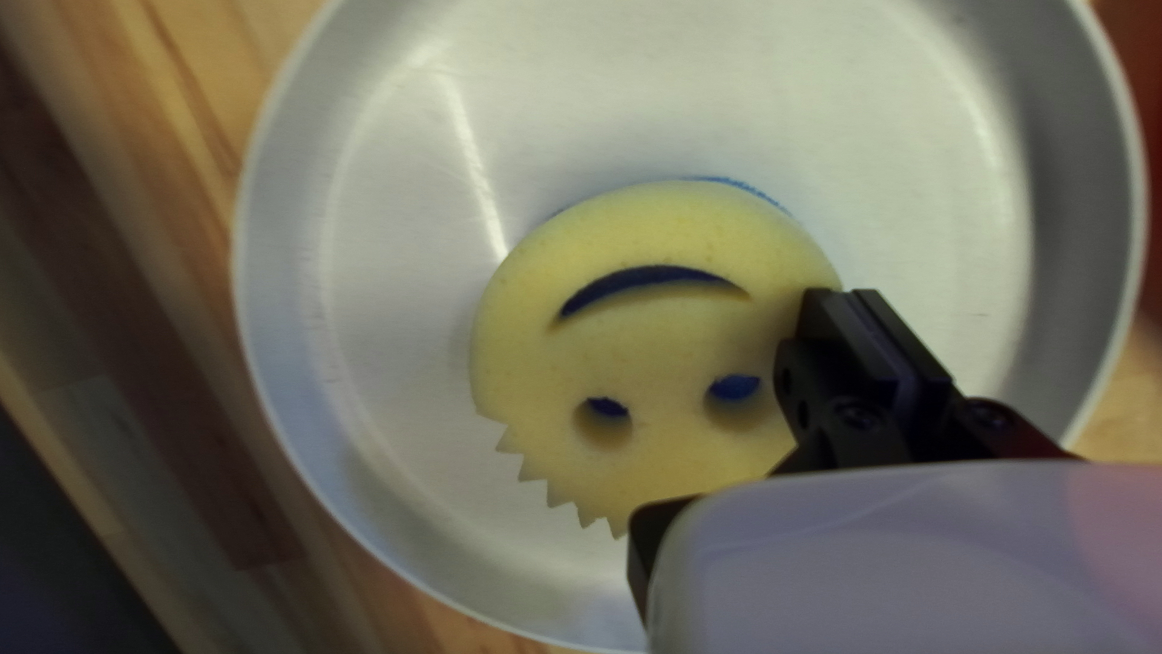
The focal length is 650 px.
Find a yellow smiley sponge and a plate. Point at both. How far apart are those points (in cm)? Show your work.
Yellow smiley sponge: pixel (673, 333), depth ~ 16.1 cm
Plate: pixel (381, 254), depth ~ 20.4 cm
Offset across the image ~ 8.9 cm
Depth offset = 20.4 - 16.1 = 4.3 cm
Total distance = sqrt(offset across the image**2 + depth offset**2) = sqrt(8.9**2 + 4.3**2) = 9.9 cm
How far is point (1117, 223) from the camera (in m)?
0.167
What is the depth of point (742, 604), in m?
0.066
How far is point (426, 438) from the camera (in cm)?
23.1
